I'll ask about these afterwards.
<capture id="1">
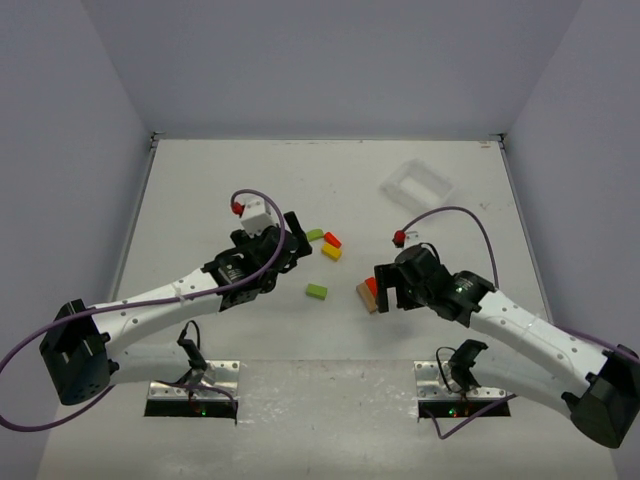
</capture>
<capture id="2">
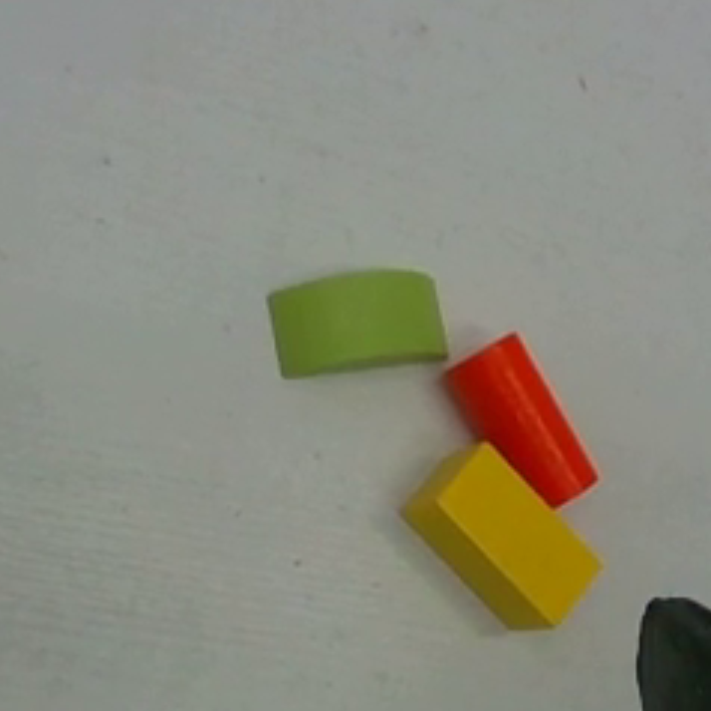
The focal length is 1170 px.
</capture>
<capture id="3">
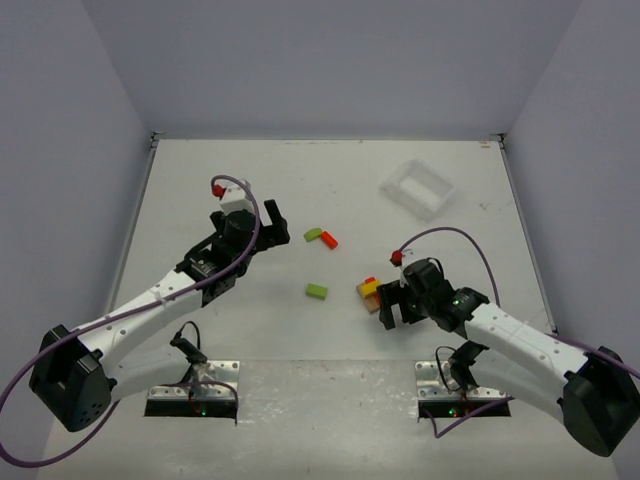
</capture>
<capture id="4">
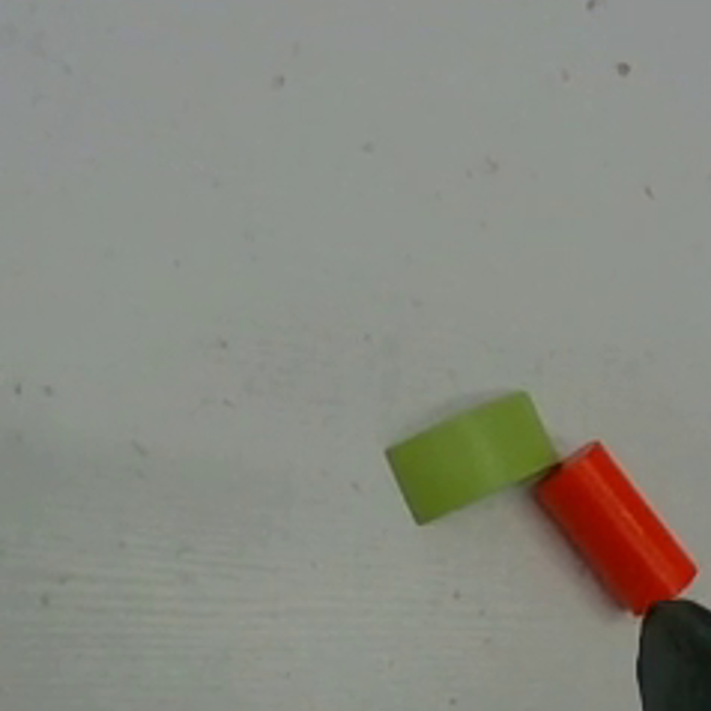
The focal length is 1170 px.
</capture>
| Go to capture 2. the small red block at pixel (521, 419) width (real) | 2.2 centimetres |
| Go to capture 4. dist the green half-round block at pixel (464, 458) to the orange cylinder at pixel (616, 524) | 5.0 centimetres |
